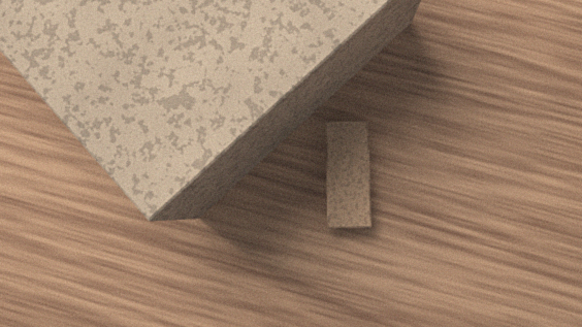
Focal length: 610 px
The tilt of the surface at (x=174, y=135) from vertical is 90 deg.
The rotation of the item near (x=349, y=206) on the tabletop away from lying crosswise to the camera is 89 deg.
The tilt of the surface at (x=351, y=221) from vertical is 88 deg.
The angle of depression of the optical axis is 84 deg.
